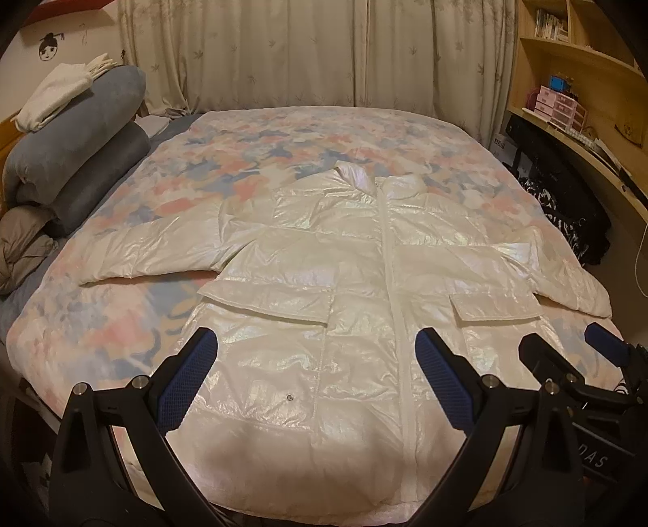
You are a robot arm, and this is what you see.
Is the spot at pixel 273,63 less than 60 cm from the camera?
nope
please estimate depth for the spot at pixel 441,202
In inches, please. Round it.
about 24 in
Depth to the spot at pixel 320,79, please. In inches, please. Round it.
about 53 in
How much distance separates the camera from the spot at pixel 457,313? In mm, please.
about 360 mm
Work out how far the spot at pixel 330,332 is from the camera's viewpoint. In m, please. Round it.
about 0.34 m
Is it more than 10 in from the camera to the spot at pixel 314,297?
yep
